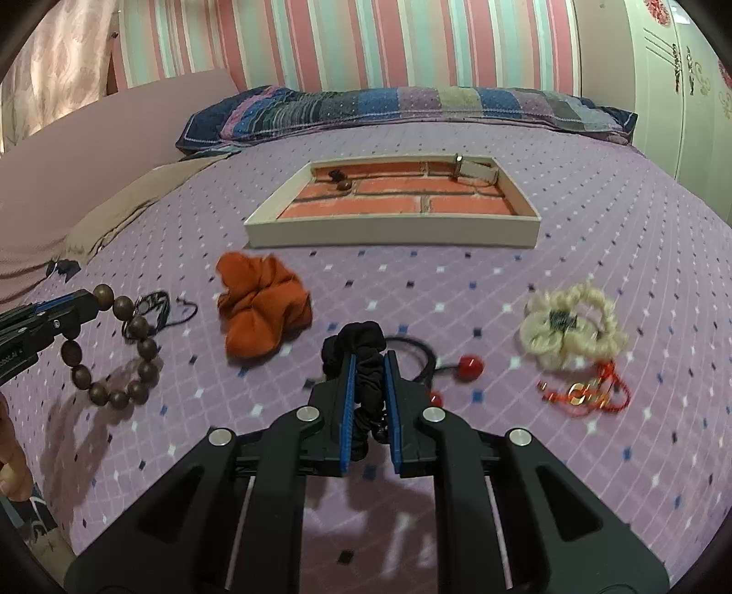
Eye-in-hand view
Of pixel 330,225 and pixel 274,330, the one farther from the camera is pixel 330,225.
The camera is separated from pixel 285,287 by 19 cm.
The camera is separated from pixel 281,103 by 119 cm.
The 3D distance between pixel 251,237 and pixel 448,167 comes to 34 cm.
